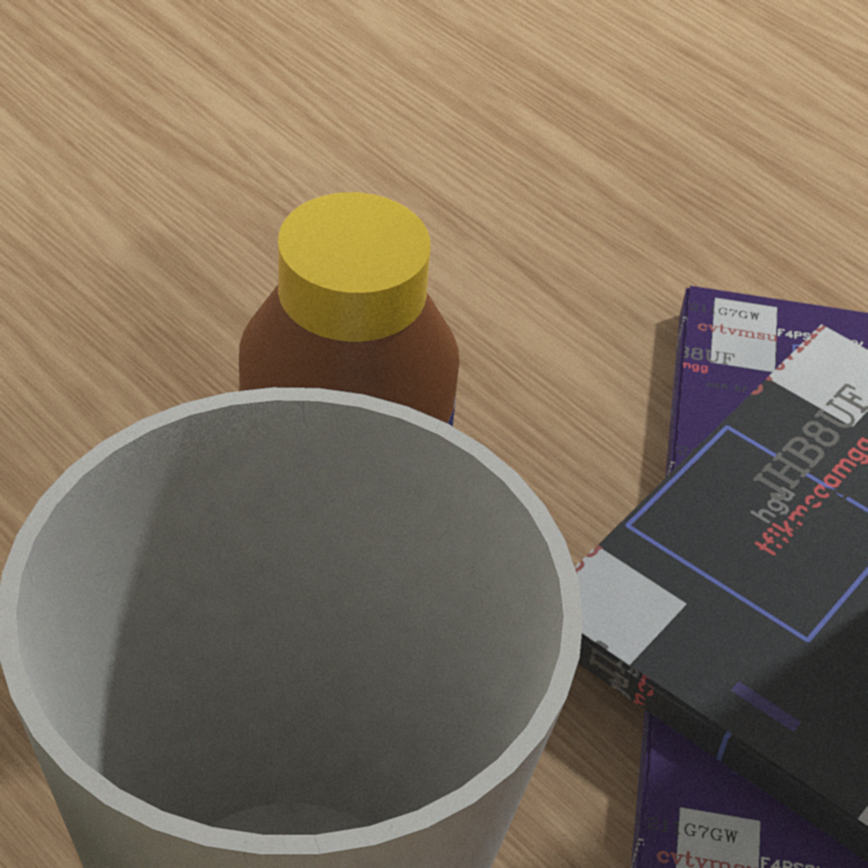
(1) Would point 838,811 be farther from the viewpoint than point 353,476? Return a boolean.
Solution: true
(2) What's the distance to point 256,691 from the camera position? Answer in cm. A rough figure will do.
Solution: I'd estimate 35 cm.
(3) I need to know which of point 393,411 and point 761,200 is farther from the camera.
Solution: Point 761,200 sits farther back.
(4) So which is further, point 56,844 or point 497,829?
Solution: Point 56,844.
